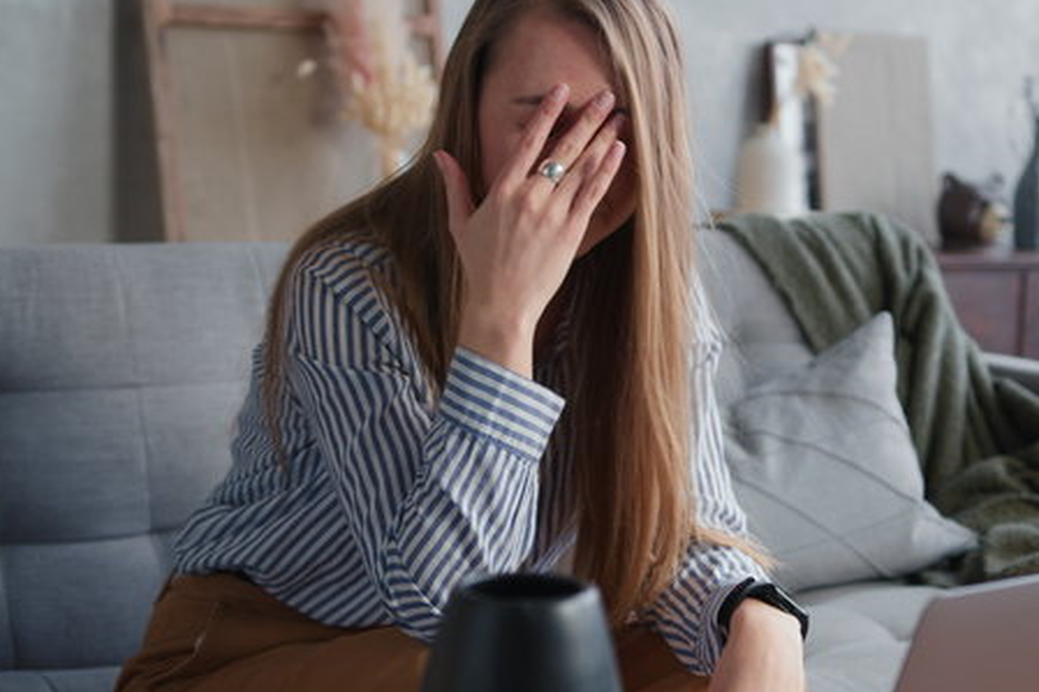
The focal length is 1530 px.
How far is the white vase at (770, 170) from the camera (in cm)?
339.3
